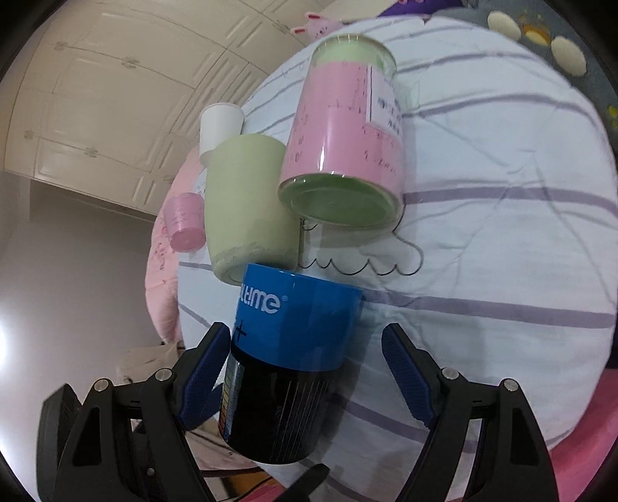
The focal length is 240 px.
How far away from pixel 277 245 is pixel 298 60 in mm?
325

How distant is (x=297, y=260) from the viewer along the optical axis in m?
0.17

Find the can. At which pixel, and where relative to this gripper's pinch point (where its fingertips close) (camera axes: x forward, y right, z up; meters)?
(294, 348), offset (-0.034, -0.006, 0.002)

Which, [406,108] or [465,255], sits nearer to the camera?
[465,255]

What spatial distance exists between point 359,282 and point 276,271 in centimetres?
5.9

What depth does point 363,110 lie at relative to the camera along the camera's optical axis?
0.09 meters

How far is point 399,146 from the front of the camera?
10.4 cm

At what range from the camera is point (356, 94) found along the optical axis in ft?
0.31

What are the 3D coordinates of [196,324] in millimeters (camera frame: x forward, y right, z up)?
(283, -142, -79)

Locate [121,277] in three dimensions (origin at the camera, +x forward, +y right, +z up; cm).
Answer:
(223.3, -220.1, -14.5)

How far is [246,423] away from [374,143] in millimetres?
143

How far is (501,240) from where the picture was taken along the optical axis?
8.3 centimetres

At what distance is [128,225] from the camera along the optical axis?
266.3 cm

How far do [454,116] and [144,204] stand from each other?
91.54 inches

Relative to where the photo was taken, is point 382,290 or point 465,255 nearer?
point 465,255

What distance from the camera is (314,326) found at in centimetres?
9.7

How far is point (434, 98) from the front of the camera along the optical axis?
116 mm

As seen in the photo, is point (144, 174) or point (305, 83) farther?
point (144, 174)
